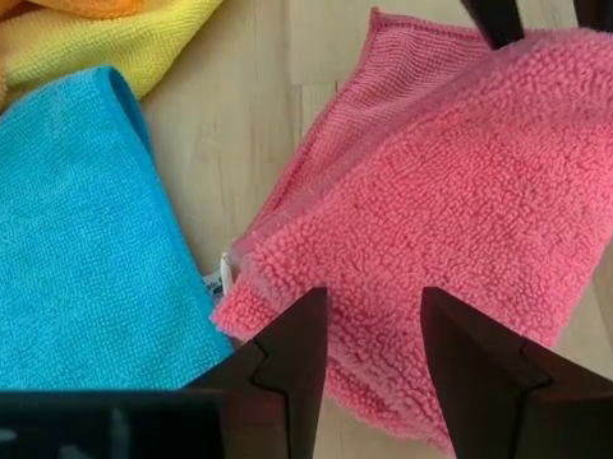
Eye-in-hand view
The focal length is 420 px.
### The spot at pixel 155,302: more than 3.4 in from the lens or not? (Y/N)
Y

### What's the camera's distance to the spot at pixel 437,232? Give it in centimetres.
Maybe 12.9 cm.

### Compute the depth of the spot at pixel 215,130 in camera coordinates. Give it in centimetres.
About 19.0 cm.

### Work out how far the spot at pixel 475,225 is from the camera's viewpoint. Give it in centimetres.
Maybe 13.0 cm.

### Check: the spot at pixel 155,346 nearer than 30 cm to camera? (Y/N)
Y

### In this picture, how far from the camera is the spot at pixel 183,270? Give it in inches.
About 6.3 in.

